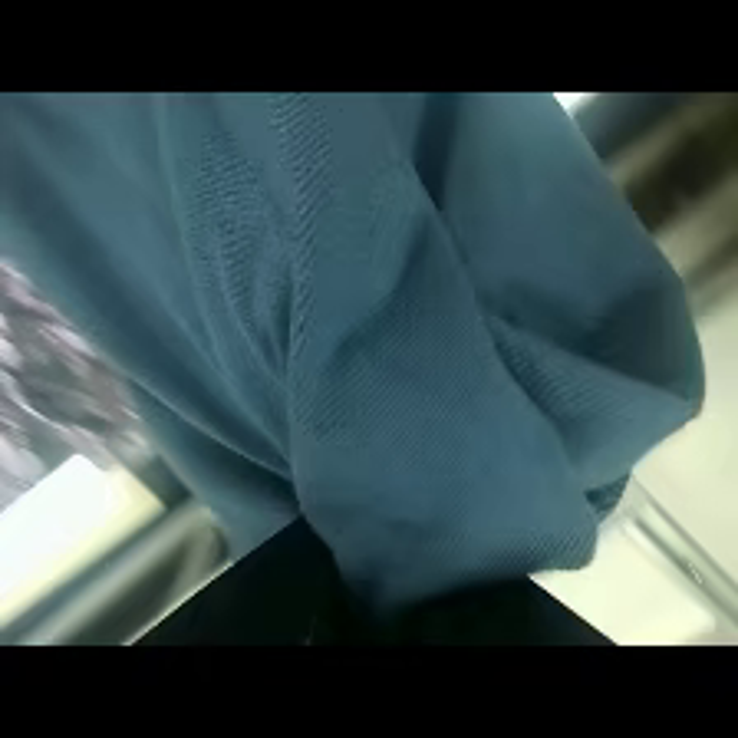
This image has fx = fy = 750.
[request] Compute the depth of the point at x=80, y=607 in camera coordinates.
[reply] ~471 millimetres.
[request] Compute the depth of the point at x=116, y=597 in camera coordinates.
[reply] ~470 millimetres.
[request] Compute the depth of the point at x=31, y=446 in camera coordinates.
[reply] ~427 millimetres.
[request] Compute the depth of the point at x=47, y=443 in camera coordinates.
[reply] ~427 millimetres.
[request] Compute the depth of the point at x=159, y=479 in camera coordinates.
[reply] ~439 millimetres.
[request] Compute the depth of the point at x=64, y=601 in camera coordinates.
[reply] ~468 millimetres.
